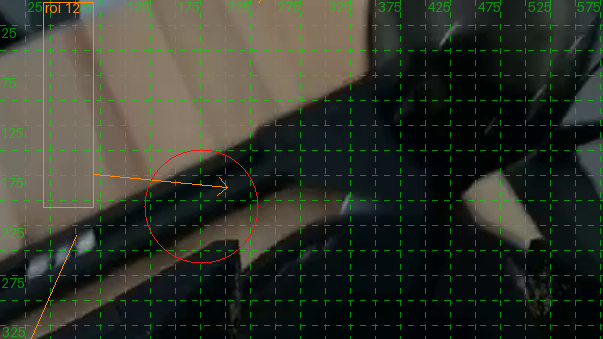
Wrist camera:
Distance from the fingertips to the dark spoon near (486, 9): 54 millimeters.
